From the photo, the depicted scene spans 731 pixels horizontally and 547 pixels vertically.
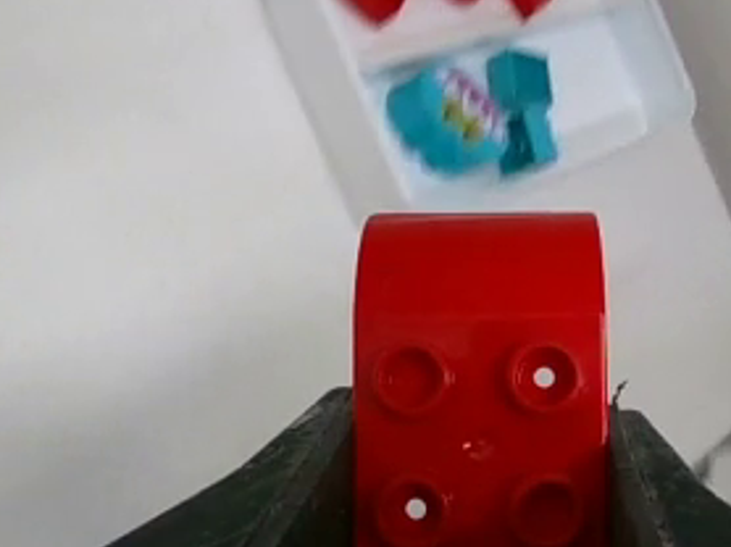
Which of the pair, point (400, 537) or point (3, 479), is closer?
point (400, 537)

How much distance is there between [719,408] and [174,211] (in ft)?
1.286

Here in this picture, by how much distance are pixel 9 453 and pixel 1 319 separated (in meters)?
0.052

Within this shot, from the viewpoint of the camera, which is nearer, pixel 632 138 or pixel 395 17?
pixel 395 17

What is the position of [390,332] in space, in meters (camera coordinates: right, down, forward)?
(0.004, 0.008, 0.136)

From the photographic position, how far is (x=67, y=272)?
443 mm

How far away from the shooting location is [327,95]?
519 millimetres

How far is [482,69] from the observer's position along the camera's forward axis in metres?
0.611

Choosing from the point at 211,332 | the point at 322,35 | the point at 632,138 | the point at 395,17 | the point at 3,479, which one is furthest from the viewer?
the point at 632,138

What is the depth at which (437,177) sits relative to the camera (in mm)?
567

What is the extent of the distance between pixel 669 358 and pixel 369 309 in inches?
21.77

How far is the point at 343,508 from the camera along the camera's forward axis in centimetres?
12.8

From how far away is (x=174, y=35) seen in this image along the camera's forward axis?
1.638 feet

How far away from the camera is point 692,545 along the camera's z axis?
0.286 ft

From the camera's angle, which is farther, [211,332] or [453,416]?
[211,332]

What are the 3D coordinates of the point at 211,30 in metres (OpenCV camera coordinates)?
(-0.071, -0.116, 0.512)

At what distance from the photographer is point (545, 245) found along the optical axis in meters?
0.137

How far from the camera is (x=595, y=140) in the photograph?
2.153ft

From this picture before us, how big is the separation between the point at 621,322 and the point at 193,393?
29.0cm

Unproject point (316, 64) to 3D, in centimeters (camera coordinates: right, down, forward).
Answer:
(-2.2, -10.1, 51.6)

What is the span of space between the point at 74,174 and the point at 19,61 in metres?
0.051

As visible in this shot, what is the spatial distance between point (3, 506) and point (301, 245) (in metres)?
0.178

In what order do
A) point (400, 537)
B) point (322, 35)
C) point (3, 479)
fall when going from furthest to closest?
point (322, 35), point (3, 479), point (400, 537)
